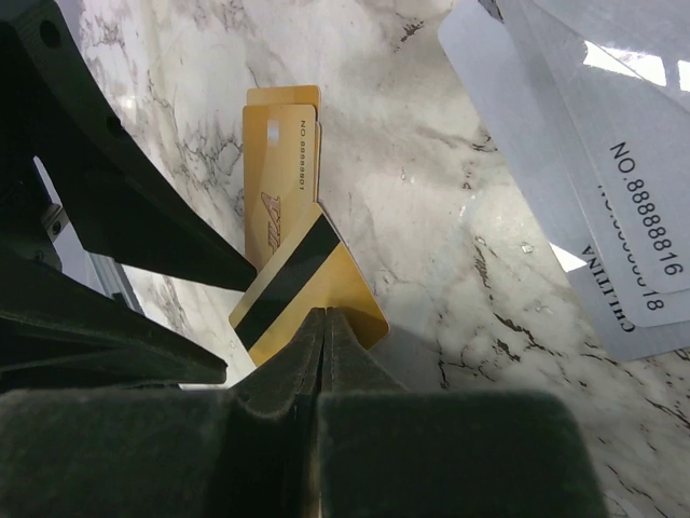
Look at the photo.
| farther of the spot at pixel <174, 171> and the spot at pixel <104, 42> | spot at pixel <104, 42> |
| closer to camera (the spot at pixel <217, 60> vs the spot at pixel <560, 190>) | spot at pixel <560, 190> |
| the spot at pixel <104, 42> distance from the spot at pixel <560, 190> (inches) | 16.7 |
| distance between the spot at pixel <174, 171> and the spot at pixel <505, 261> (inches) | 9.3 |
